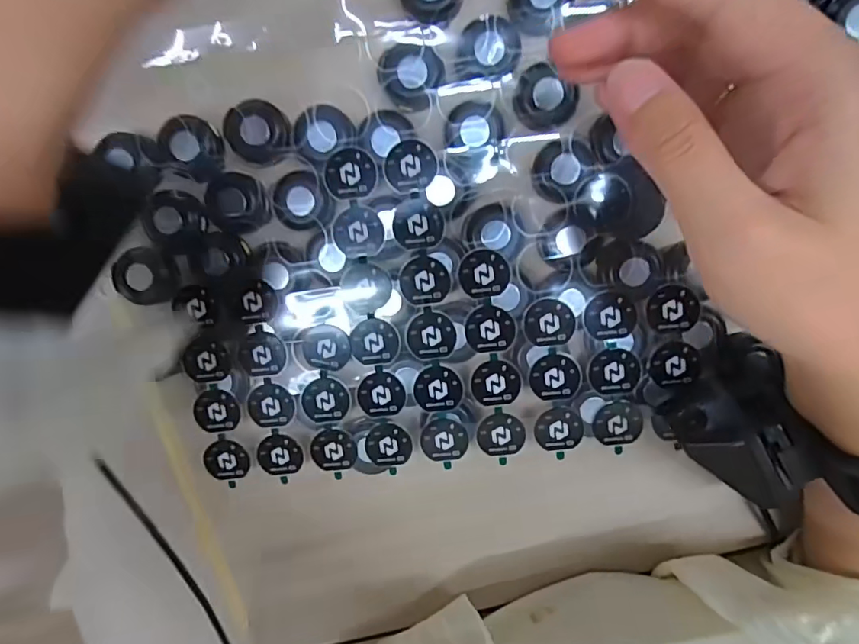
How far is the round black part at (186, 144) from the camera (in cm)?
24.0
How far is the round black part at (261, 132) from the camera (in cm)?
23.9
